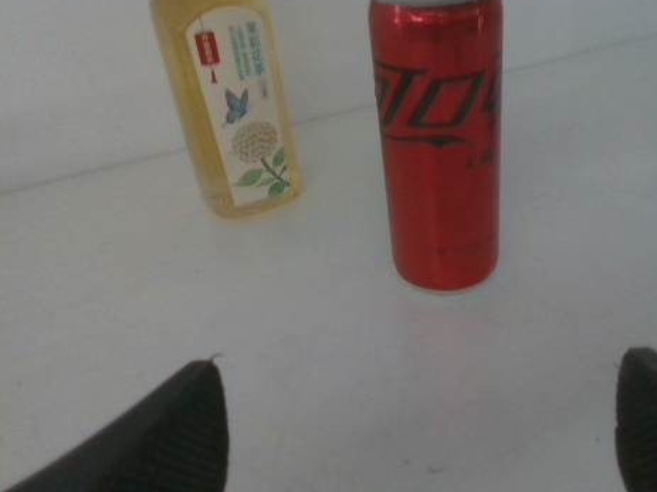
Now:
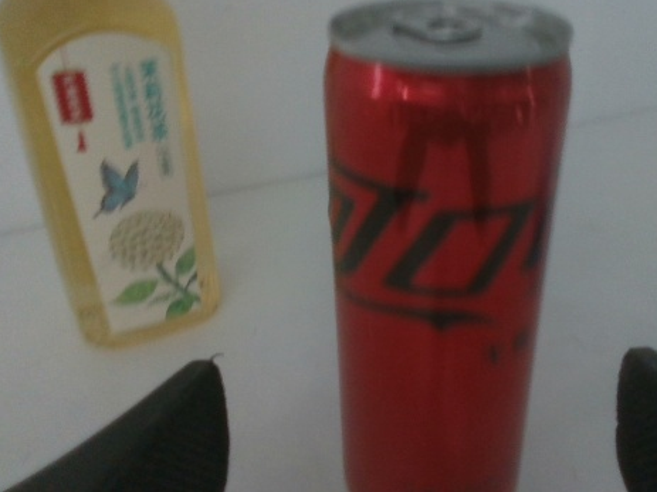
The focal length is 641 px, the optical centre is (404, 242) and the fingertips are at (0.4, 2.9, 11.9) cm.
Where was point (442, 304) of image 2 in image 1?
[439, 132]
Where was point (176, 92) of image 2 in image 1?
[268, 43]
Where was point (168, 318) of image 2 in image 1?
[269, 196]
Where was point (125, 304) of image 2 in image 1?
[243, 185]
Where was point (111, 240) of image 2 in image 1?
[233, 141]
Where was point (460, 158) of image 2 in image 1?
[443, 49]
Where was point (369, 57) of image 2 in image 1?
[392, 1]
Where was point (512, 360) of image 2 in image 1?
[483, 168]
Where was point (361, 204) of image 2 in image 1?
[393, 81]
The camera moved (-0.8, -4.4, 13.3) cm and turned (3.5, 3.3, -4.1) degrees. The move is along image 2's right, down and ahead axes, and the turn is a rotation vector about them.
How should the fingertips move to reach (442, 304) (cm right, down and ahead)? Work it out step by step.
Match in image 1: (439, 132)
Lens distortion: small
Corrected for the turn = (439, 132) rotated by (-3.5, -3.3, 4.1) degrees = (408, 174)
Disparity in y = 174 - 304 = -130 px
Pixels from centre = 174 - 242 = -68 px
Depth = (focal length * move down - pixels from centre * move ahead) / disparity = (641 * (-4.4) - (-68) * 13.3) / (-130) = (-2820.4 - (-904.4)) / (-130) = -1916 / (-130) = 14.7 cm
Right of the camera = (x - centre x) * depth / focal length = (442 - 404) * 14.7 / 641 = 0.9 cm
Down from the camera = (y - centre y) * depth / focal length = (304 - 242) * 14.7 / 641 = 1.4 cm
Offset = (right, down, depth) - fingertips = (0.9, 1.4, 14.7) - (0.4, 2.9, 11.9) = (0.5, -1.5, 2.8) cm
Between the fingers? no
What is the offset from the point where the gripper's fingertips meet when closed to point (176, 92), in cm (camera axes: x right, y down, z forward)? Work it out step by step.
Match in image 1: (268, 43)
Lens distortion: small
Corrected for the turn = (268, 43) rotated by (-3.5, -3.3, 4.1) degrees = (245, 72)
Disparity in x = 245 - 176 = 69 px
Pixels from centre = 245 - 404 = -159 px
Depth = (focal length * move right - pixels from centre * move ahead) / disparity = (641 * (-0.8) - (-159) * 13.3) / 69 = (-512.8 - (-2114.7)) / 69 = 1601.9 / 69 = 23.2 cm
Right of the camera = (x - centre x) * depth / focal length = (176 - 404) * 23.2 / 641 = -8.3 cm
Down from the camera = (y - centre y) * depth / focal length = (92 - 242) * 23.2 / 641 = -5.4 cm
Offset = (right, down, depth) - fingertips = (-8.3, -5.4, 23.2) - (0.4, 2.9, 11.9) = (-8.7, -8.3, 11.3) cm
Between the fingers? no
